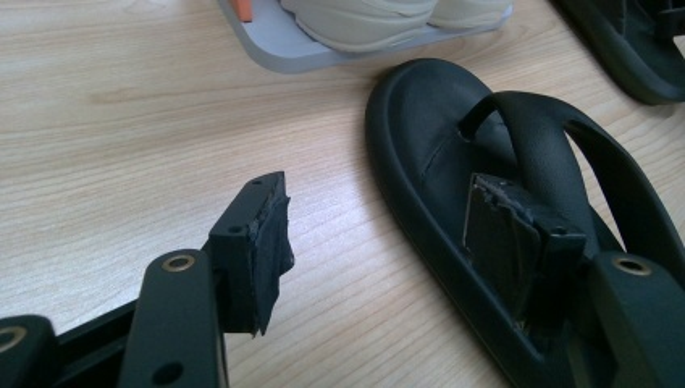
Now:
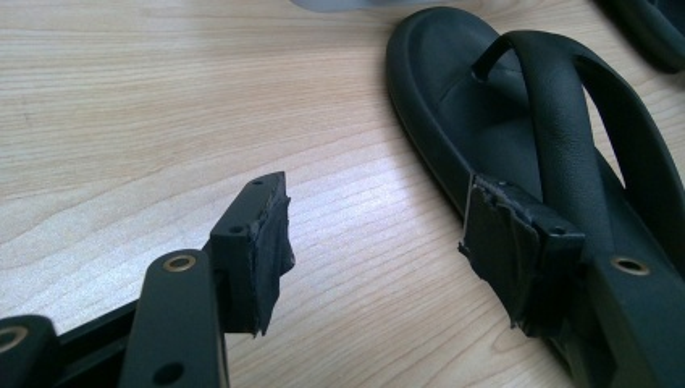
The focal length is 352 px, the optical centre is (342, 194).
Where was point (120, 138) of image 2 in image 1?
[67, 261]
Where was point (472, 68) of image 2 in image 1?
[458, 127]
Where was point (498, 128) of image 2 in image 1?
hidden
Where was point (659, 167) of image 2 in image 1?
[661, 234]
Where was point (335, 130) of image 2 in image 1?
[313, 215]
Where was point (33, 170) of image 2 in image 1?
out of view
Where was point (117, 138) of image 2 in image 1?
[63, 261]
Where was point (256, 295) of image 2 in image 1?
on the gripper
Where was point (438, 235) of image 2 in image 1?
[431, 325]
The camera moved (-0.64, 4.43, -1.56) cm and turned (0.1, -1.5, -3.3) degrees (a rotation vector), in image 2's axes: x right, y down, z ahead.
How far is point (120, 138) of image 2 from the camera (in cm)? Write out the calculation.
Match in image 1: (67, 261)
Lens distortion: small
Corrected for the turn = (67, 261) rotated by (-0.1, 1.5, 3.3) degrees = (78, 245)
Shift in y = 245 - 138 = 107 px
Pixels from centre = 245 - 194 = 51 px
Depth = (focal length * move down - pixels from centre * move ahead) / shift = (352 * 4.43 - 51 * (-1.56)) / 107 = (1559.36 - (-79.56)) / 107 = 1638.92 / 107 = 15.3 cm
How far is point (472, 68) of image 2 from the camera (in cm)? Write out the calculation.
Match in image 1: (458, 127)
Lens distortion: small
Corrected for the turn = (458, 127) rotated by (-0.1, 1.5, 3.3) degrees = (472, 134)
Shift in y = 134 - 68 = 66 px
Pixels from centre = 134 - 194 = -60 px
Depth = (focal length * move down - pixels from centre * move ahead) / shift = (352 * 4.43 - (-60) * (-1.56)) / 66 = (1559.36 - 93.6) / 66 = 1465.76 / 66 = 22.2 cm
